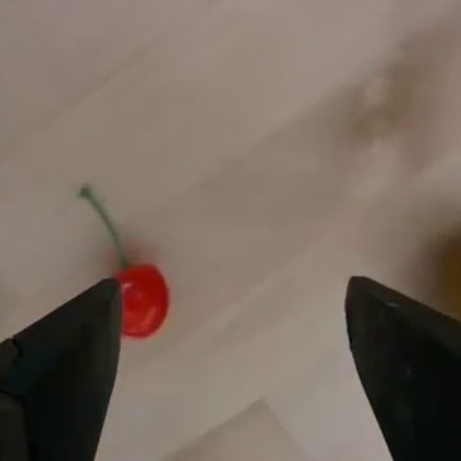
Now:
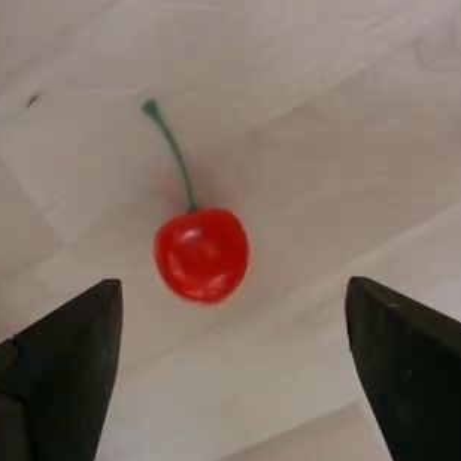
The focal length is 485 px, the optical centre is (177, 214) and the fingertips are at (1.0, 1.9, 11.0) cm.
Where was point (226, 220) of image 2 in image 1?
[150, 272]
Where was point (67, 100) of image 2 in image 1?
[20, 190]
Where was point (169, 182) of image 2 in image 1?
[104, 247]
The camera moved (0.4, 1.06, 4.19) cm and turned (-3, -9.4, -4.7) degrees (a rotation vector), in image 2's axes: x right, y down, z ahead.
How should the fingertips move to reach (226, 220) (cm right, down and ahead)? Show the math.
Same point in image 1: (150, 272)
Lens distortion: small
Corrected for the turn = (150, 272) rotated by (3, 9.4, 4.7) degrees = (226, 247)
Shift in y = 247 - 220 = 27 px
Pixels from centre = 247 - 214 = 33 px
Depth = (focal length · move down - pixels from centre · move ahead) / shift = (485 · 1.06 - 33 · 4.19) / 27 = (514.1 - 138.27) / 27 = 375.83 / 27 = 13.9 cm
Right of the camera = (x - centre x) · depth / focal length = (226 - 177) · 13.9 / 485 = 1.4 cm
Down from the camera = (y - centre y) · depth / focal length = (220 - 214) · 13.9 / 485 = 0.2 cm
From the fingertips = (right, down, depth) - fingertips = (1.4, 0.2, 13.9) - (1.0, 1.9, 11.0) = (0.4, -1.7, 2.9) cm
If I closed now, would that point be between the fingertips? no
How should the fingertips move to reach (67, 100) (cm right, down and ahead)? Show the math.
Same point in image 1: (20, 190)
Lens distortion: small
Corrected for the turn = (20, 190) rotated by (3, 9.4, 4.7) degrees = (107, 157)
Shift in y = 157 - 100 = 57 px
Pixels from centre = 157 - 214 = -57 px
Depth = (focal length · move down - pixels from centre · move ahead) / shift = (485 · 1.06 - (-57) · 4.19) / 57 = (514.1 - (-238.83)) / 57 = 752.93 / 57 = 13.2 cm
Right of the camera = (x - centre x) · depth / focal length = (67 - 177) · 13.2 / 485 = -3.0 cm
Down from the camera = (y - centre y) · depth / focal length = (100 - 214) · 13.2 / 485 = -3.1 cm
From the fingertips = (right, down, depth) - fingertips = (-3.0, -3.1, 13.2) - (1.0, 1.9, 11.0) = (-4.0, -5.0, 2.2) cm
If I closed now, would that point be between the fingertips? no
